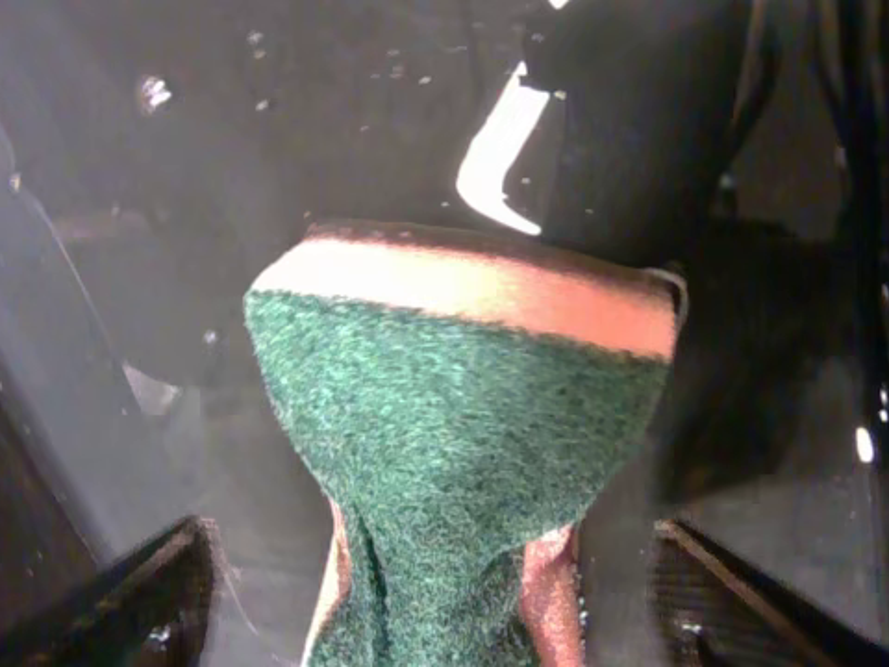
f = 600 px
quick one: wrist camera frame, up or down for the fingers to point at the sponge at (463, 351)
up
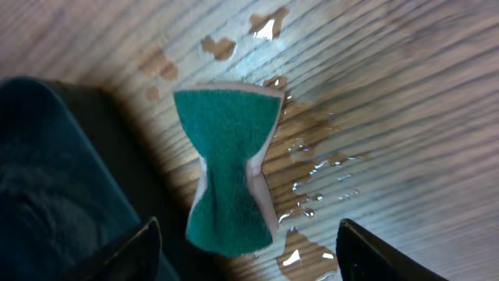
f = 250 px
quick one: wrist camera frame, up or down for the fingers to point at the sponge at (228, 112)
up
